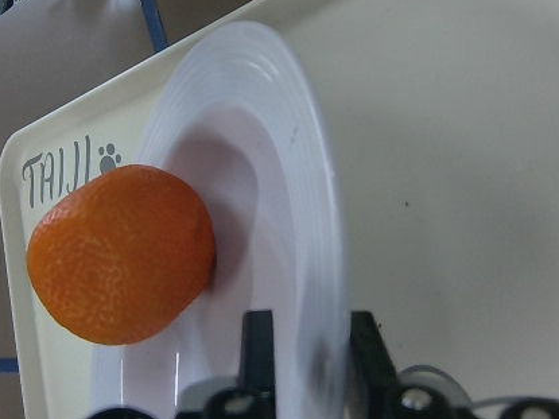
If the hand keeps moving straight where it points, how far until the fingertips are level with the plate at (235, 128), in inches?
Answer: 3.5 inches.
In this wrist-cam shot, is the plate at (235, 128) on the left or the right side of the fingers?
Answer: Easy: left.
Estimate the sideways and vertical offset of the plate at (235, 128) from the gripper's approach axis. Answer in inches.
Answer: Go 0.9 inches to the left and 2.0 inches up.
